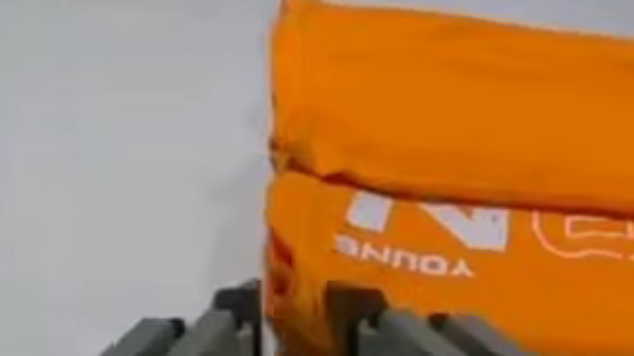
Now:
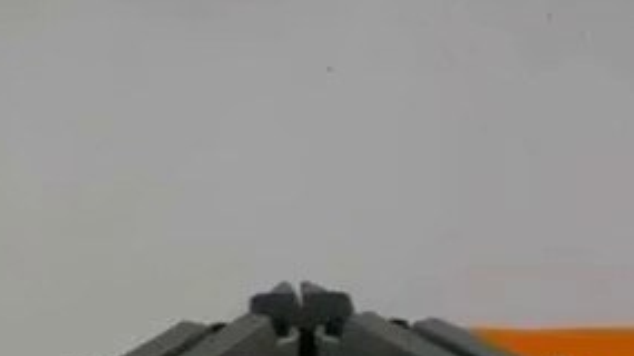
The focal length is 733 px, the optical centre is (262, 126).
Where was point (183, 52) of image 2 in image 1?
out of view
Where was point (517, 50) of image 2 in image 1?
out of view
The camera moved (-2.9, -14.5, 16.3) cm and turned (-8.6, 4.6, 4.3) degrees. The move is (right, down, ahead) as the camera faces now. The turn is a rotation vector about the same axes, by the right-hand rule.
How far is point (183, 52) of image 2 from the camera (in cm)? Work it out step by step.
Match in image 1: out of view, so can't triangulate
Estimated depth ≈ 33.7 cm
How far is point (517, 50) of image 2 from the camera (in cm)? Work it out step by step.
Match in image 1: out of view, so can't triangulate
Estimated depth ≈ 35.9 cm
